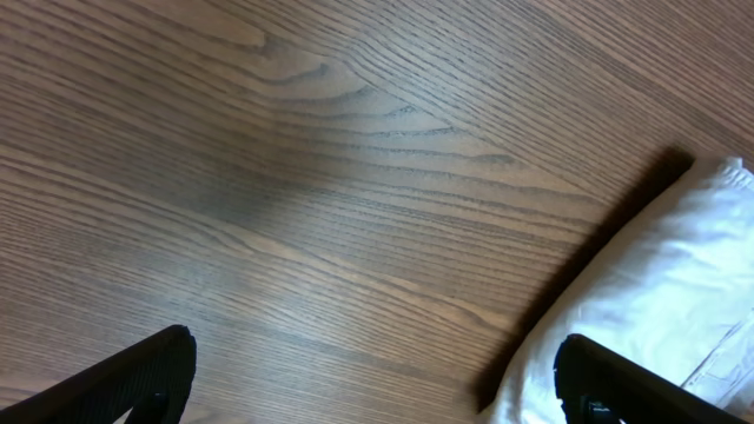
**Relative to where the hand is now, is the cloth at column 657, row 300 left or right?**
It's right for the cloth at column 657, row 300.

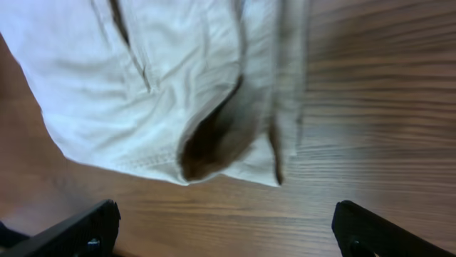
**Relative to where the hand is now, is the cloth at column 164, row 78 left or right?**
It's left for the cloth at column 164, row 78.

